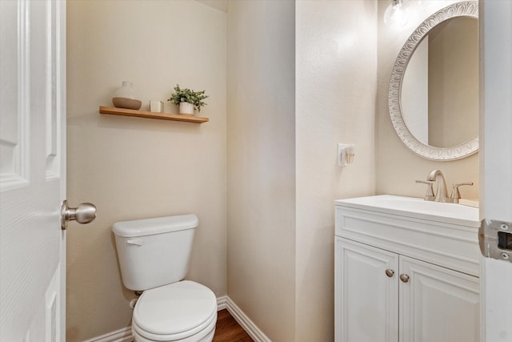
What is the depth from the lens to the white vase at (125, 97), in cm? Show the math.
Edges: (112, 100), (141, 100)
Actual span across the view: about 17.1 cm
Apparent span = 141 - 112 = 29 px
Focal length: about 240 px
Depth = focal length * actual span / apparent span = 240 * 17.1 / 29 = 141.5 cm
